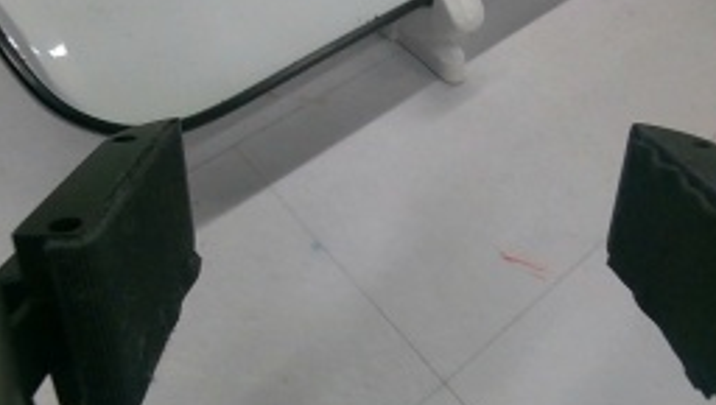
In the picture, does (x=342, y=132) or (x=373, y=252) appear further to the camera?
(x=342, y=132)

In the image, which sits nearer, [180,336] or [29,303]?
[29,303]

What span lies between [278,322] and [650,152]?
0.10 m

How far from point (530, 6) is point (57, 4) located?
0.16 meters

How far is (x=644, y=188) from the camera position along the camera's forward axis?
0.09 metres

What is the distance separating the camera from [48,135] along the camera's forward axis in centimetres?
18.3

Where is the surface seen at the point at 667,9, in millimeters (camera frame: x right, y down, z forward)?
(120, -75, 235)

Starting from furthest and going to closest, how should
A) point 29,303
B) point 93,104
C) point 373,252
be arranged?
point 373,252 → point 93,104 → point 29,303

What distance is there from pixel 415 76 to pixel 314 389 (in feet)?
0.36

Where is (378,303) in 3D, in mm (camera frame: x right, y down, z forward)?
(6, 27, 161)

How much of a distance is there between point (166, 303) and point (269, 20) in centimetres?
9.0

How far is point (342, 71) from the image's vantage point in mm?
206

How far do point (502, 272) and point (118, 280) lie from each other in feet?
0.37

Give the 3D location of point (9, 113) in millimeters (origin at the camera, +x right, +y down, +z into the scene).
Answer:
(-106, -27, 187)

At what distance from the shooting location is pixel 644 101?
0.21 meters

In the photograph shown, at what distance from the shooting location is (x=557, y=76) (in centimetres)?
21.1

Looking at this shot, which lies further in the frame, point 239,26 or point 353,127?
point 353,127

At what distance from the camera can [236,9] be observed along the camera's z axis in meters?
0.16

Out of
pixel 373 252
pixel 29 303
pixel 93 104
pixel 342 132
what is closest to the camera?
pixel 29 303

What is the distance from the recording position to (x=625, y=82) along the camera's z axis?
0.21m

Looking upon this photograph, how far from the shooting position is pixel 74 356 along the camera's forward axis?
78 mm

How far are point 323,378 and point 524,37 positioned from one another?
0.473ft

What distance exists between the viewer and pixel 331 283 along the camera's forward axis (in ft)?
0.54
